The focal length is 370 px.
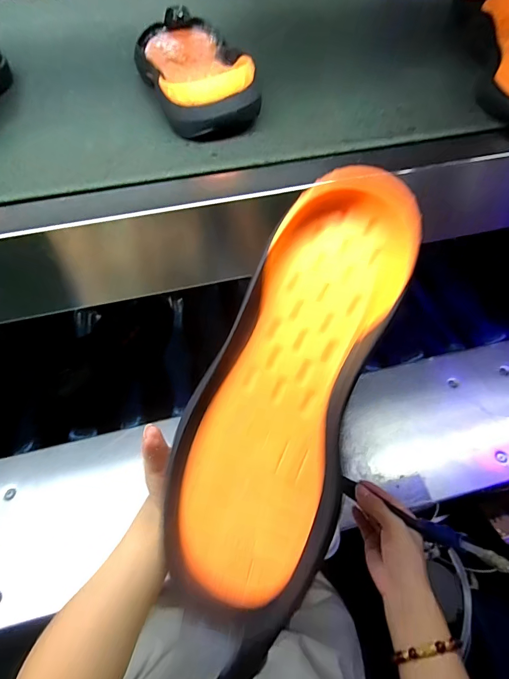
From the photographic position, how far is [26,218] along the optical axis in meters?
0.30

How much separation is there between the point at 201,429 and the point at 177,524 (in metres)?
0.07

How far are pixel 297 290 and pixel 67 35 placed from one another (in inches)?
22.39

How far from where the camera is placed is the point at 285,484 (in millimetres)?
248

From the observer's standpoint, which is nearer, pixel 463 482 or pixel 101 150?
pixel 101 150

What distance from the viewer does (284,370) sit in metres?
0.26

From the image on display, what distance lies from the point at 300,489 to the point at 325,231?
0.593 ft

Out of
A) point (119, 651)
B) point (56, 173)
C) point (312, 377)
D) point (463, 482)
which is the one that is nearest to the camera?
point (312, 377)

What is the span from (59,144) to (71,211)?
0.424ft

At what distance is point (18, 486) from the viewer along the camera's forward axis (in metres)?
0.58

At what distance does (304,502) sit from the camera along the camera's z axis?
24.2cm

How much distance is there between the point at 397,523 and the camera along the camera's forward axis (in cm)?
38.3

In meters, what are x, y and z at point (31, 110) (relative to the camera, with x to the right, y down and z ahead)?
(-0.257, -0.263, 0.422)

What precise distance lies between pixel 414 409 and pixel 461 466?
0.11 m

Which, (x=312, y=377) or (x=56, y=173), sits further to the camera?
(x=56, y=173)

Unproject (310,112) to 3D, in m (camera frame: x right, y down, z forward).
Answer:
(0.061, -0.250, 0.403)

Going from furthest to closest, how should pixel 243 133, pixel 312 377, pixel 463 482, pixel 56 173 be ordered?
pixel 463 482 > pixel 243 133 > pixel 56 173 > pixel 312 377

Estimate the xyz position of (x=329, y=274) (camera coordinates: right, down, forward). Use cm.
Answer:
(5.4, -4.6, 26.1)

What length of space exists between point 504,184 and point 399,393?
424 millimetres

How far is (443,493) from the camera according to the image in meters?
0.56

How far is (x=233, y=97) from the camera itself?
0.34 meters

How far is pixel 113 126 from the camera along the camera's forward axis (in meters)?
0.40
